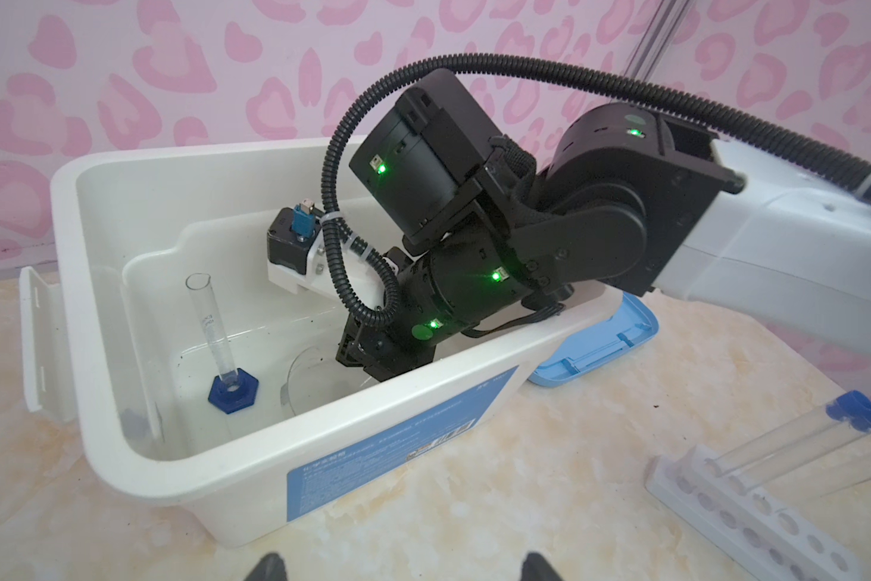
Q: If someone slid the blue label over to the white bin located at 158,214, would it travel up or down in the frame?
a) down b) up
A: b) up
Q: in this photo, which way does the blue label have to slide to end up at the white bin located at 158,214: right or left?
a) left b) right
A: a) left
